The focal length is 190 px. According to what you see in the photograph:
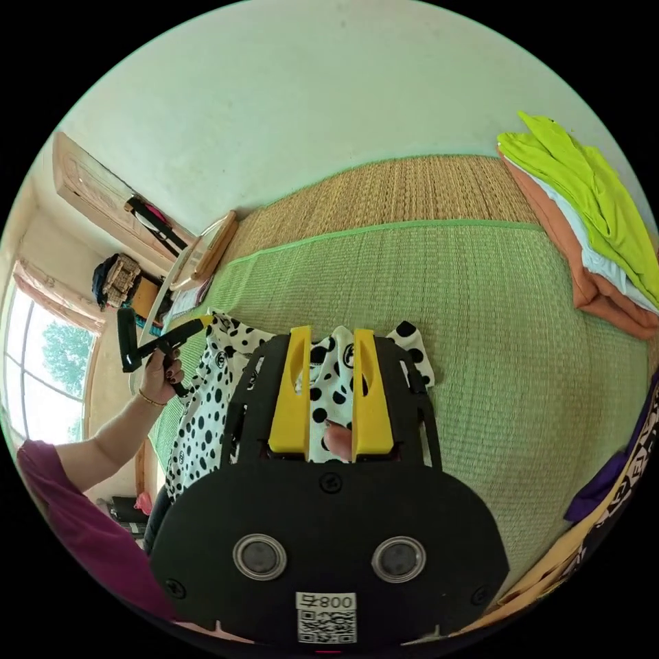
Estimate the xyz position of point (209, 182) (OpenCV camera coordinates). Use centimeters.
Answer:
(-45.0, -55.0, 48.3)

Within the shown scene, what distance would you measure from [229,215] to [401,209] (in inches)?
24.48

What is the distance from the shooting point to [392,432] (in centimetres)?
6.3

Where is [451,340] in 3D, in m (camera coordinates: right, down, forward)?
(0.127, 0.007, 0.180)

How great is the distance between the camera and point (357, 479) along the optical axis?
45 mm

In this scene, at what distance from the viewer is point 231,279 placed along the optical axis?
0.46m

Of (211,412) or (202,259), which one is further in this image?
(202,259)

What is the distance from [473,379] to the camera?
156 mm

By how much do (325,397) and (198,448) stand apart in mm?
328

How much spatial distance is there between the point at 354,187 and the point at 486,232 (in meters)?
0.29

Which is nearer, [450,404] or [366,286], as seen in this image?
[450,404]

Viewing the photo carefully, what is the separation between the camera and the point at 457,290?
19.2cm

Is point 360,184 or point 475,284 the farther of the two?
point 360,184

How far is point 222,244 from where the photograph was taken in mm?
560

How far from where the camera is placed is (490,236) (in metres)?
0.18

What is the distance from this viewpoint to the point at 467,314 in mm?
180

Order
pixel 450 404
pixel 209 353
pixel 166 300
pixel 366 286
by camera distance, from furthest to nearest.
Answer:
1. pixel 166 300
2. pixel 209 353
3. pixel 366 286
4. pixel 450 404

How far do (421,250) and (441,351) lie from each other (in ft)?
0.46

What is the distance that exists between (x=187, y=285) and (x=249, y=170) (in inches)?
17.35

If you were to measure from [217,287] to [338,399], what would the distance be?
0.49 m

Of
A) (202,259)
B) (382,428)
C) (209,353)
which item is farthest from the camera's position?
(202,259)

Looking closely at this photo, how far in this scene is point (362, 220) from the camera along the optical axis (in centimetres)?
30.3

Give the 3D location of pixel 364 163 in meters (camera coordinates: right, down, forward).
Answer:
(0.083, -0.423, 0.364)
